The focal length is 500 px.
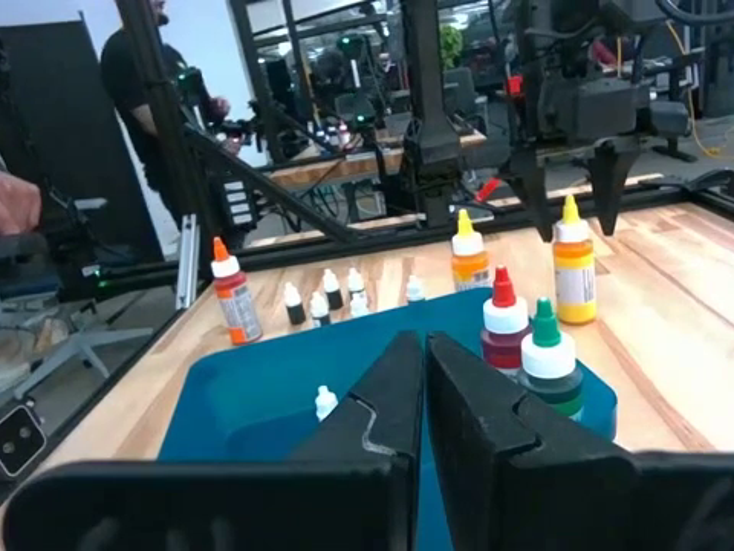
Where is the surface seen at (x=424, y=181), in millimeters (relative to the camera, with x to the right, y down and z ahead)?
(83, -136, 716)

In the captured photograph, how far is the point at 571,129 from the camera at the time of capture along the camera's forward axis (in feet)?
1.216

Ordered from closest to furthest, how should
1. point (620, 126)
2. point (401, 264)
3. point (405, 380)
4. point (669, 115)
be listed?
1. point (405, 380)
2. point (620, 126)
3. point (669, 115)
4. point (401, 264)

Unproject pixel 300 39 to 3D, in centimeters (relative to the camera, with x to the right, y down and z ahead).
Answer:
(-34.4, -122.8, 258.9)

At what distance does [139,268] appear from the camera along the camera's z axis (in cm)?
87.7

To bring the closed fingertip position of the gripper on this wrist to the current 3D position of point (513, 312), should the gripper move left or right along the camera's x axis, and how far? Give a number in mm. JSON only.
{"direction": "right", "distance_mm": 75}

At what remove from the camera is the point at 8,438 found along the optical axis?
15.62 inches

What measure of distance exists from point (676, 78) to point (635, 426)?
434.1 centimetres

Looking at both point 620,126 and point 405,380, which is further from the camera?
point 620,126

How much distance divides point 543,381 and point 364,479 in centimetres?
24.0

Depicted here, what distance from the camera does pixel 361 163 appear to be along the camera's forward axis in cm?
168.0

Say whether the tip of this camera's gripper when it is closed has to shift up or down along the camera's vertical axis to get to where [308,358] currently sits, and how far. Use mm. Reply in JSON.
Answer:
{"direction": "down", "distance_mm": 49}

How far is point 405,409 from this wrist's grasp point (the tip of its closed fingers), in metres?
0.040

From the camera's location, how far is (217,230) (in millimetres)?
806

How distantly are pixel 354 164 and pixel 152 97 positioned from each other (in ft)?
3.350

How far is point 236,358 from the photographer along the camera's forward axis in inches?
15.66

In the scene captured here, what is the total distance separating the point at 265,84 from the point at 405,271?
6.492 feet

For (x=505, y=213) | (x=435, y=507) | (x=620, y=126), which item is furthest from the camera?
(x=505, y=213)

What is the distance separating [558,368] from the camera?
251 millimetres

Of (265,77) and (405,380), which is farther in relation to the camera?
(265,77)

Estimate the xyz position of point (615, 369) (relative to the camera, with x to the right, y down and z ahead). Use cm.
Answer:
(19.5, 7.4, 38.2)

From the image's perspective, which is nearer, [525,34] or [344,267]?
[525,34]

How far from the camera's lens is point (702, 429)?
30.7 cm

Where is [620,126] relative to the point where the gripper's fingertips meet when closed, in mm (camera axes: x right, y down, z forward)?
(170, -127, 245)

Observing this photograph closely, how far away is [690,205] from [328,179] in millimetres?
1223

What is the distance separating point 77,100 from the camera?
269.1cm

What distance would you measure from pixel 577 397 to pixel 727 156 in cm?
420.1
